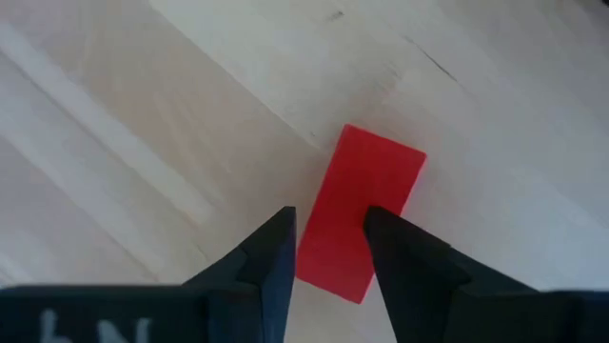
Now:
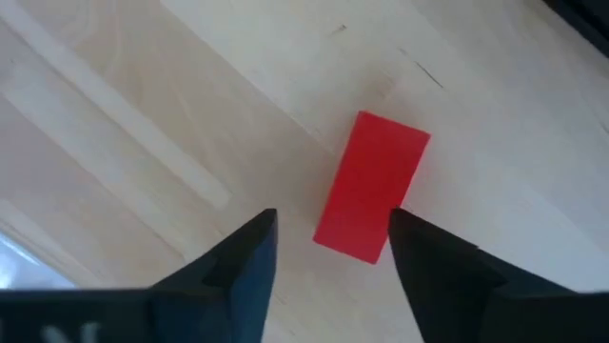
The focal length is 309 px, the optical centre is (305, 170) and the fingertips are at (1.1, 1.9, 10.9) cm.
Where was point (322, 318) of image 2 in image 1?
out of view
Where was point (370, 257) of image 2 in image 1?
[355, 295]
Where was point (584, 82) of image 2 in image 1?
out of view
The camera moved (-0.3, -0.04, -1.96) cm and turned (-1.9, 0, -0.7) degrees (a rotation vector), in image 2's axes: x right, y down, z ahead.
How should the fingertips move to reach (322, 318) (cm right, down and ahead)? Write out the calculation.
In image 1: out of view, so can't triangulate
Depth ≈ 16.0 cm
Right of the camera = (x − centre x) × depth ÷ focal length = (322 − 305) × 16.0 ÷ 309 = 0.9 cm
Down from the camera = (y − centre y) × depth ÷ focal length = (318 − 170) × 16.0 ÷ 309 = 7.7 cm
Offset = (right, down, depth) − fingertips = (0.9, 7.7, 16.0) − (1.1, 1.9, 10.9) = (-0.2, 5.8, 5.1) cm
Between the fingers? no
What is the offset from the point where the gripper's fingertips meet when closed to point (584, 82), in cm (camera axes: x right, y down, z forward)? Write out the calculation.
In image 1: out of view, so can't triangulate
Depth ≈ 12.4 cm
Right of the camera ≈ 11.4 cm
Down from the camera ≈ -3.6 cm
Offset = (right, down, depth) − fingertips = (11.4, -3.6, 12.4) − (1.1, 1.9, 10.9) = (10.3, -5.5, 1.5) cm
Between the fingers? no
